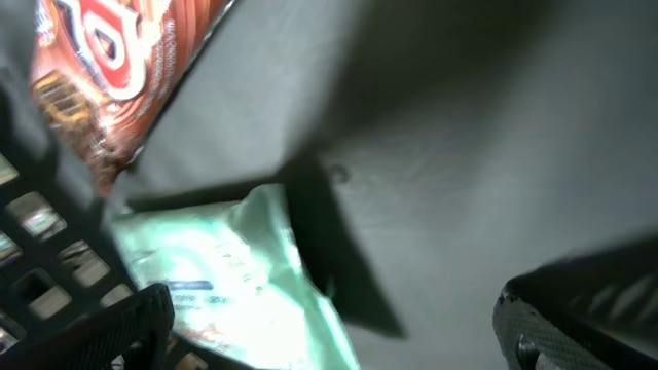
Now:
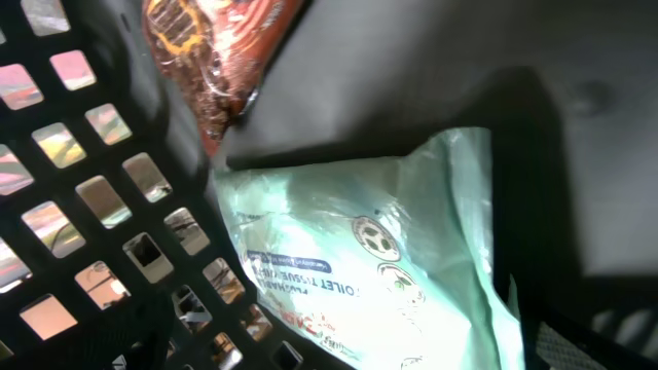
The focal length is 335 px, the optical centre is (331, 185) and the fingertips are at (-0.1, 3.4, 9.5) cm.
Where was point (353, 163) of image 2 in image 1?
[208, 208]
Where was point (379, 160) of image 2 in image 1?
[224, 205]
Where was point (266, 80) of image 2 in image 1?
[148, 141]
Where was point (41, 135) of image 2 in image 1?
out of view
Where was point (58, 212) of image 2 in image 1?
out of view
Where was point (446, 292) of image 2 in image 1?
[283, 289]
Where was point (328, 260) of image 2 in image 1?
[209, 279]
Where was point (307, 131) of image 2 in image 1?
[186, 179]
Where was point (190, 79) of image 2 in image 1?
[79, 141]
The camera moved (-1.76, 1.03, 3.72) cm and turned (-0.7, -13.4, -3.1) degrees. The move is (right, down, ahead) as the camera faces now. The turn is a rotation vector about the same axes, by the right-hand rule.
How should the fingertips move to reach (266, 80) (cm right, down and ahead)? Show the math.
Match in image 1: (148, 141)
Lens distortion: small
With the camera's turn undone = (148, 141) rotated by (0.7, 13.4, 3.1) degrees = (242, 134)
Parallax in y = 134 - 80 = 54 px
Pixels from centre = 134 - 185 = -51 px
Depth = (focal length · move down - pixels from centre · move ahead) / parallax = (335 · 1.03 - (-51) · 3.72) / 54 = (345.05 - (-189.72)) / 54 = 534.77 / 54 = 9.9 cm
Right of the camera = (x - centre x) · depth / focal length = (266 - 331) · 9.9 / 335 = -1.9 cm
Down from the camera = (y - centre y) · depth / focal length = (80 - 185) · 9.9 / 335 = -3.1 cm
From the fingertips = (right, down, depth) - fingertips = (-1.9, -3.1, 9.9) - (-0.1, 3.4, 9.5) = (-1.8, -6.5, 0.4) cm
Would the fingertips close on that exact spot? no
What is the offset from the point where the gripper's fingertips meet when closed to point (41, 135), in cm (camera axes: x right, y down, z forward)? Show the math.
Match in image 1: out of view, so can't triangulate
Estimated depth ≈ 14.8 cm
Right of the camera ≈ -13.0 cm
Down from the camera ≈ -2.3 cm
From the fingertips = (right, down, depth) - fingertips = (-13.0, -2.3, 14.8) - (-0.1, 3.4, 9.5) = (-12.9, -5.7, 5.3) cm
Would the fingertips close on that exact spot? no
